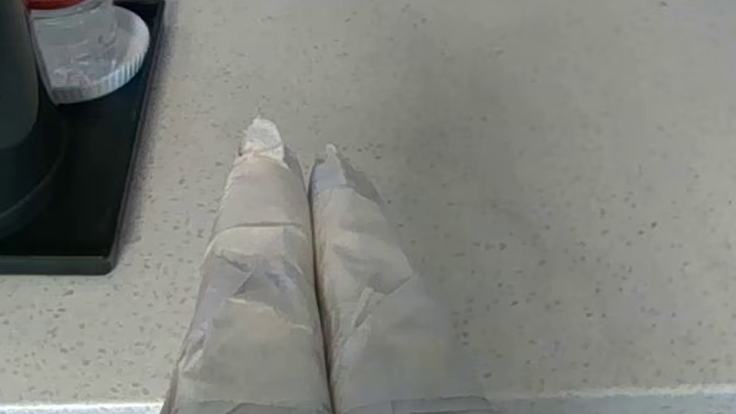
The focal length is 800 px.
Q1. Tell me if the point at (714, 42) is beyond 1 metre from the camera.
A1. no

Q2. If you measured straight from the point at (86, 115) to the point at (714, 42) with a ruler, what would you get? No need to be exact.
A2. roughly 39 centimetres

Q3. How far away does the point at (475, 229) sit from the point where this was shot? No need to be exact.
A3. roughly 41 centimetres

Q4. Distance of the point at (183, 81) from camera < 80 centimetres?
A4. yes

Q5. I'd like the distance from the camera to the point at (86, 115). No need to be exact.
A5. roughly 45 centimetres

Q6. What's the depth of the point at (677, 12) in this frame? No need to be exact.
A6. roughly 56 centimetres

